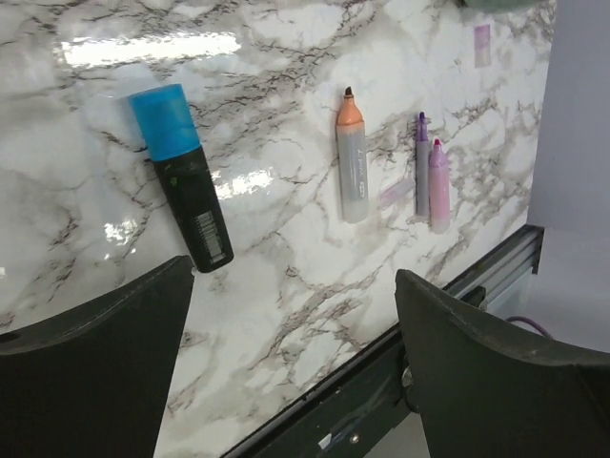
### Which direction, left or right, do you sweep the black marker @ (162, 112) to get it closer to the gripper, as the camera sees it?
right

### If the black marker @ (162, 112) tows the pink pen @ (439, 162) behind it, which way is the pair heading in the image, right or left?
left

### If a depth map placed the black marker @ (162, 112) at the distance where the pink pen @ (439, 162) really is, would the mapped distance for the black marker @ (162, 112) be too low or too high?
too high

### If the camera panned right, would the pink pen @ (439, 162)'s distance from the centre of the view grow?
no

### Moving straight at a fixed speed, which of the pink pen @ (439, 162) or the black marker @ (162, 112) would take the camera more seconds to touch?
the pink pen

